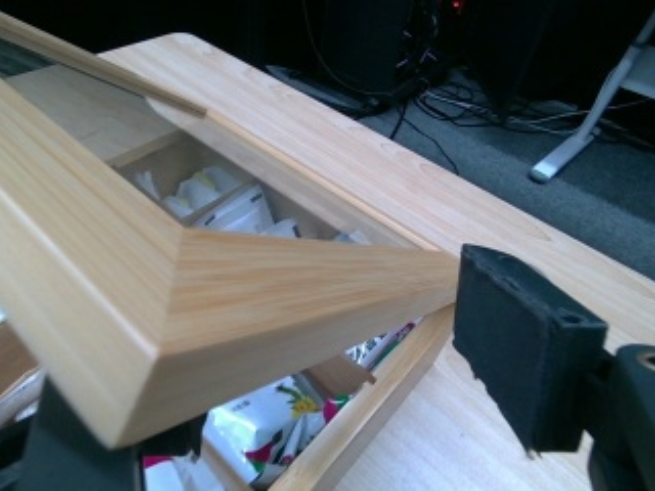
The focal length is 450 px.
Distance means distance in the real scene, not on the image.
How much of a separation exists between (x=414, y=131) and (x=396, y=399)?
1622mm

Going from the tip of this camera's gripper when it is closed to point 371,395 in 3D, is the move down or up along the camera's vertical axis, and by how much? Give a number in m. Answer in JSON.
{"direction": "down", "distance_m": 0.059}

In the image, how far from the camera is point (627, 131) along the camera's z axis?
1.872 m

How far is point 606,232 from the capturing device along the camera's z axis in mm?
1460

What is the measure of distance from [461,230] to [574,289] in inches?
3.83

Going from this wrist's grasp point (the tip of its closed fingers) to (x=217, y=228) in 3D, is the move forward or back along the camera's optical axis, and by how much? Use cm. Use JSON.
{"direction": "forward", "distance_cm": 15.4}

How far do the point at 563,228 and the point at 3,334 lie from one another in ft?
5.077

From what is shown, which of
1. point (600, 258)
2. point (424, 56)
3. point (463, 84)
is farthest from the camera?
point (463, 84)

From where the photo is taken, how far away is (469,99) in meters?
1.967

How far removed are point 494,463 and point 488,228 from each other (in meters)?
0.205

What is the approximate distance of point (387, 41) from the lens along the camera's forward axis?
5.107 ft

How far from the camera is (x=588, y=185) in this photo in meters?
1.627

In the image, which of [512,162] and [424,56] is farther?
[424,56]

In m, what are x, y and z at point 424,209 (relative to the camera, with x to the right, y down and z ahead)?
(0.087, -0.032, 0.405)

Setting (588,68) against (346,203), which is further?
(588,68)

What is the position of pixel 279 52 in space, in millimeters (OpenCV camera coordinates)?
(-179, -715, 1633)

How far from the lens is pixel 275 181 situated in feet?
0.964

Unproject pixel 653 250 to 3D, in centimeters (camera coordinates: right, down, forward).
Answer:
(100.9, 1.6, 142.4)

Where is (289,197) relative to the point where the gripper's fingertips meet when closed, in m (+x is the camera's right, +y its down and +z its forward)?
(-0.028, -0.038, 0.176)

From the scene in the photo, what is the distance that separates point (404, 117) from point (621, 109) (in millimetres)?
881

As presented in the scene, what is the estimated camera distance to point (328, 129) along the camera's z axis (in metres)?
0.479

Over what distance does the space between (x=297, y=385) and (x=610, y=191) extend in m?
1.748

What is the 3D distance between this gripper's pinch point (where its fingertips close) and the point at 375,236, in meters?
0.155

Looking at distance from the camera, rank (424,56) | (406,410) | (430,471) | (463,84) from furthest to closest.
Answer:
(463,84), (424,56), (406,410), (430,471)

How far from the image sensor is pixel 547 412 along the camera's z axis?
0.239ft

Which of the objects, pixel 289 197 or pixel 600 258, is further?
pixel 600 258

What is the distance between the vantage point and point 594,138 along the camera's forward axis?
6.067 feet
